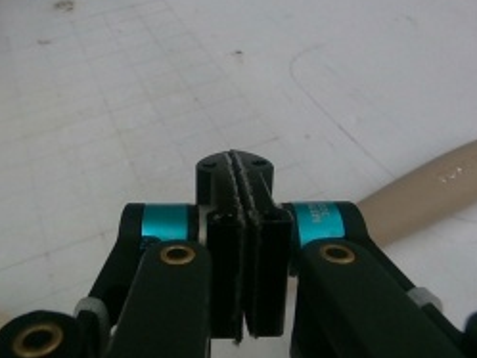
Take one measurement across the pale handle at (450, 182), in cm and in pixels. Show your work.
Actual span ≈ 2.1 cm
Edge pixels: (438, 157), (462, 205)
Span in the image = √((462 − 438)² + (205 − 157)²) = 54 px
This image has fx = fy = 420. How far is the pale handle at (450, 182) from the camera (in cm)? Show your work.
Distance from the camera = focal length × actual span / span in the image = 420 × 2.1 / 54 = 16.3 cm
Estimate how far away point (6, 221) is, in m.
0.185
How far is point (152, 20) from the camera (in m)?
0.302
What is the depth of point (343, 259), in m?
0.062
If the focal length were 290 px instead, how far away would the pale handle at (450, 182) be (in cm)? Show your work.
Distance from the camera = focal length × actual span / span in the image = 290 × 2.1 / 54 = 11.3 cm
